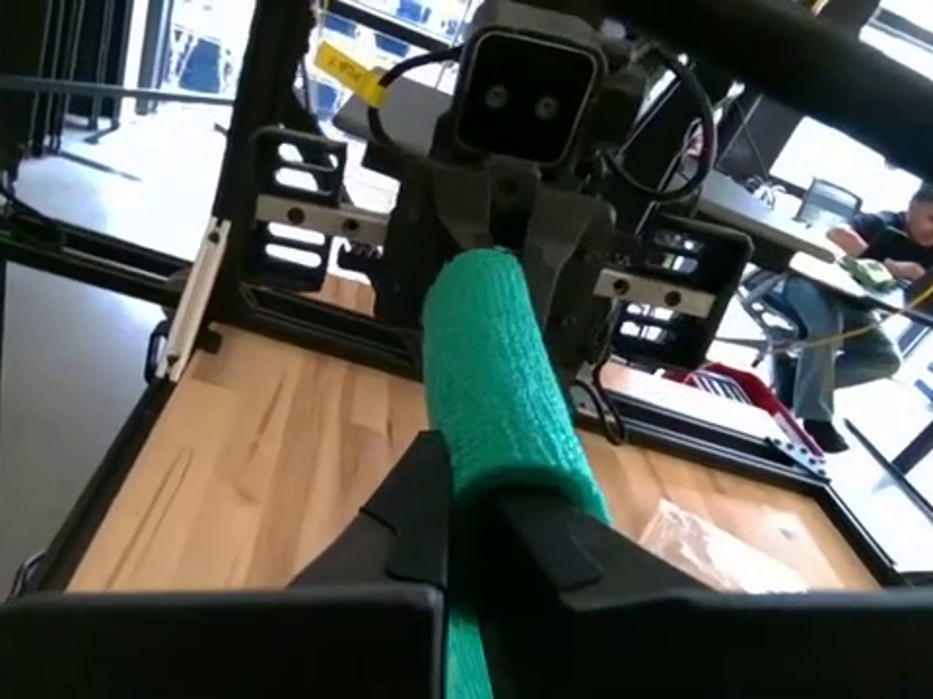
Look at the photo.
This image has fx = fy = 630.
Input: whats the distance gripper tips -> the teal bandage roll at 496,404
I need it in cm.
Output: 1.6 centimetres
